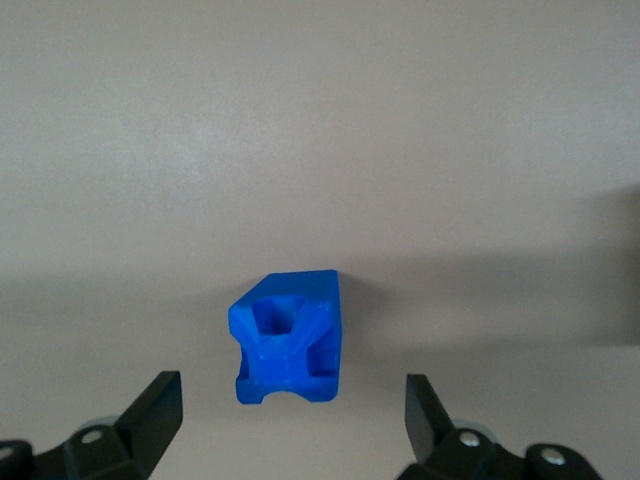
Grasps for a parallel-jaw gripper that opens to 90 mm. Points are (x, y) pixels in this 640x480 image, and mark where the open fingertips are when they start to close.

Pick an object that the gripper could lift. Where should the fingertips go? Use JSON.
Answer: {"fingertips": [[221, 344], [360, 333]]}

